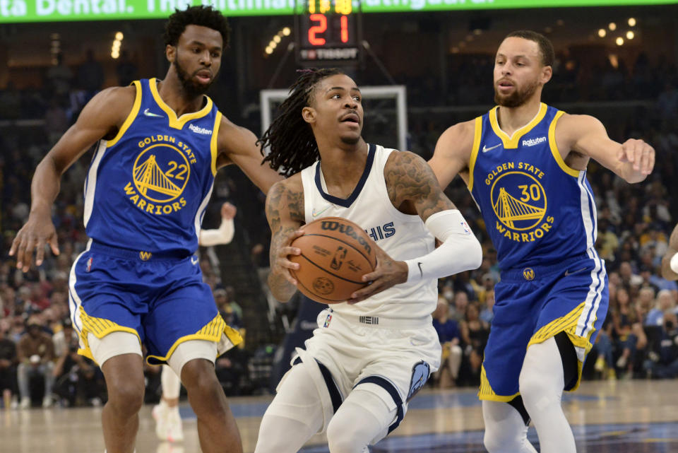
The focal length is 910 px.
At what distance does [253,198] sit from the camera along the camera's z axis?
60.5 ft

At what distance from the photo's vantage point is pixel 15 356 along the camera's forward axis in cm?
1236

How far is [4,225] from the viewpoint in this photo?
57.4ft

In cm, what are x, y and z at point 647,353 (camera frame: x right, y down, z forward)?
(442, 182, 1301)

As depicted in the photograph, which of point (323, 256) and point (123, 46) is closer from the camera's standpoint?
point (323, 256)

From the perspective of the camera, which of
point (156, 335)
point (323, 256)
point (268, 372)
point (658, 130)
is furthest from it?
point (658, 130)

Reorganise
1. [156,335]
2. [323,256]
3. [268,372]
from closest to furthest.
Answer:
[323,256], [156,335], [268,372]

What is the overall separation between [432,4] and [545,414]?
11.2 meters

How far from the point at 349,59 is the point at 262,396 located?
16.2 feet

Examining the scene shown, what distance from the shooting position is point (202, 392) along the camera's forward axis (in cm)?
413

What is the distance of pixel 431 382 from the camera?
13086 mm

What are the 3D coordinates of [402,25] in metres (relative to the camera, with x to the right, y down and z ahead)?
(1.49, -4.69, 21.20)

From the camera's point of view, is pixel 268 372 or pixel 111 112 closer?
pixel 111 112

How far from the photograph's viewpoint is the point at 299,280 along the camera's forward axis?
3557 millimetres

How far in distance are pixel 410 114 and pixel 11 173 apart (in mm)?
8681

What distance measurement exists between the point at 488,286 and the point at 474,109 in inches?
293

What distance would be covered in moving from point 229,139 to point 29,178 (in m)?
15.2

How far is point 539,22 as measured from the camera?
2106 centimetres

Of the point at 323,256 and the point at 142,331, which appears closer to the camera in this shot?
the point at 323,256

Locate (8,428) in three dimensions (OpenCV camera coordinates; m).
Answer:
(-3.50, 2.14, 9.62)

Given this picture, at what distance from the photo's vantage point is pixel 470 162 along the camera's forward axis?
15.2ft

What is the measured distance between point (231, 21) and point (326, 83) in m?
15.6

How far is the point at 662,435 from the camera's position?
23.6ft
